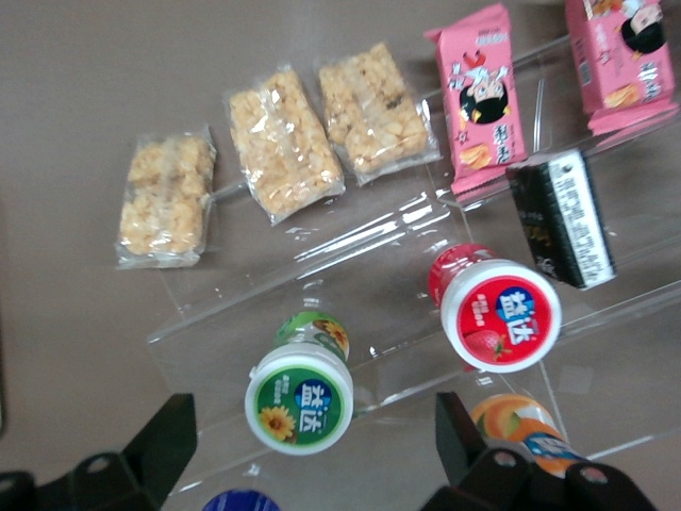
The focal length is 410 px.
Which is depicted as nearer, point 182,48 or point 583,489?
point 583,489

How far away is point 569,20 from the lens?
29.9 cm

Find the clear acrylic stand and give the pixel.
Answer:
(351,257)

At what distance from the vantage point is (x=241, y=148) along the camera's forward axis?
1.079ft

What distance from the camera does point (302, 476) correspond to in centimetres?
39.6

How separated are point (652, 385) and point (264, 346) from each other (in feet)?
1.186

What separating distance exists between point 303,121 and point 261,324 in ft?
0.597

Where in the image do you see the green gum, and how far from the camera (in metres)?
(300, 389), 0.204 metres

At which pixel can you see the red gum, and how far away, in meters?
[492, 309], 0.196 meters

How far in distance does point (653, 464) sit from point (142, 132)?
0.563m

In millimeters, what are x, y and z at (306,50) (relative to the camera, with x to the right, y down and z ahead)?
(-32, -173, 342)

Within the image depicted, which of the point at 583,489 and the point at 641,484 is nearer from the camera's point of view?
the point at 583,489

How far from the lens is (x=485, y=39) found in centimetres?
27.7

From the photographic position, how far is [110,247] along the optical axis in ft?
1.211

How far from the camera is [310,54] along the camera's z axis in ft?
1.125

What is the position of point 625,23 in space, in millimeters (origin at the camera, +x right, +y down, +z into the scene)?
(188, -156, 273)

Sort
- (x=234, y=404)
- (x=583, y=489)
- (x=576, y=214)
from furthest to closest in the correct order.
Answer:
(x=234, y=404)
(x=576, y=214)
(x=583, y=489)

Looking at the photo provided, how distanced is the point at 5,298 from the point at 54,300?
4.6 cm

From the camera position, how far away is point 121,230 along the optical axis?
314 millimetres

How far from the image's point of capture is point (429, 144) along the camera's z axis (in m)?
0.296
